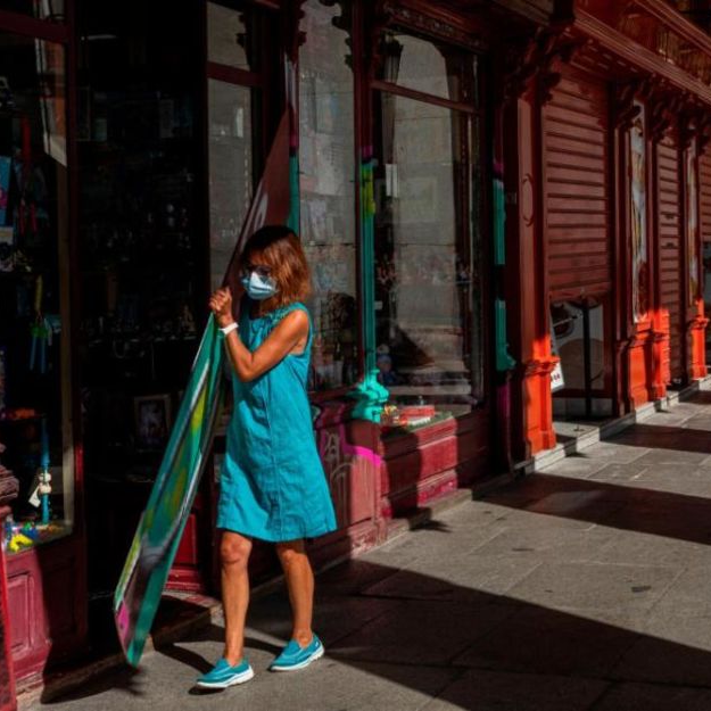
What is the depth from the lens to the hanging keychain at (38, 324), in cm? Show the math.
Edges: (43, 277), (35, 371)
Actual size parallel to the image plane ≈ 36.8 cm
Size in pixels = √((43 − 35)² + (371 − 277)²) = 94 px
Focal length ≈ 1430 px
Distance = focal length × actual size ÷ size in pixels = 1430 × 36.8 ÷ 94 = 559.8 cm
